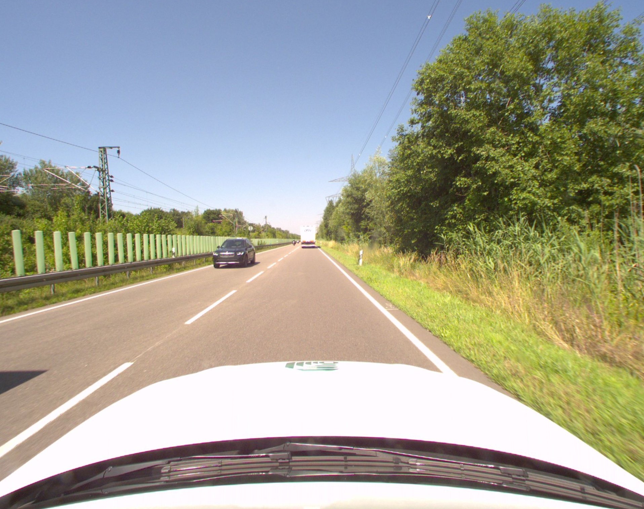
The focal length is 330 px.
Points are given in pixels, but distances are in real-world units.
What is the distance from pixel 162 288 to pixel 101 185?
21.2 metres

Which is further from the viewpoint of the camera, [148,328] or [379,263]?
[379,263]

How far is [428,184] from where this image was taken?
14.3m

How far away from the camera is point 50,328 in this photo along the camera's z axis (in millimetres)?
5830

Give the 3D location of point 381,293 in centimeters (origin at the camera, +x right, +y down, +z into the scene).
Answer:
(159, 103, 902)

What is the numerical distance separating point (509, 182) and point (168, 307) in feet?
31.7

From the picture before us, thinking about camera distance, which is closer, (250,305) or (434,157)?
(250,305)

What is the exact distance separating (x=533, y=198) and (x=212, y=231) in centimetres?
3043

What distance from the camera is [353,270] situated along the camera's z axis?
1535 centimetres

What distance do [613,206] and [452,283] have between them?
4.16 metres

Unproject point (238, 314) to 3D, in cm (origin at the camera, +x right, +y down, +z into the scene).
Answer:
(-173, 121, 666)

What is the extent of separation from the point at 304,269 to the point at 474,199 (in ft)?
28.0

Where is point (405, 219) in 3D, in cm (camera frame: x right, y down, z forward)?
(501, -216, 2012)

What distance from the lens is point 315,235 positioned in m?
56.3

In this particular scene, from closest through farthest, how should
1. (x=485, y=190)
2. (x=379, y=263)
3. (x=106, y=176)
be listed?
(x=485, y=190) < (x=379, y=263) < (x=106, y=176)

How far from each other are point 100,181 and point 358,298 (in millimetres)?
27093

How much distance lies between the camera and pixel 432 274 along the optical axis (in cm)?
1091

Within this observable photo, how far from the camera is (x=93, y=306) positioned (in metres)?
7.75

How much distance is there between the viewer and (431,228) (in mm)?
16360

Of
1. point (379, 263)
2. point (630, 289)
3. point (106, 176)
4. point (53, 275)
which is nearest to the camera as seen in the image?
point (630, 289)

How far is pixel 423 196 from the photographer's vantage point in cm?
1659

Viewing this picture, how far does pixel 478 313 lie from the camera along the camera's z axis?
6.31 m

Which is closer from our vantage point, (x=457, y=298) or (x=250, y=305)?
(x=250, y=305)
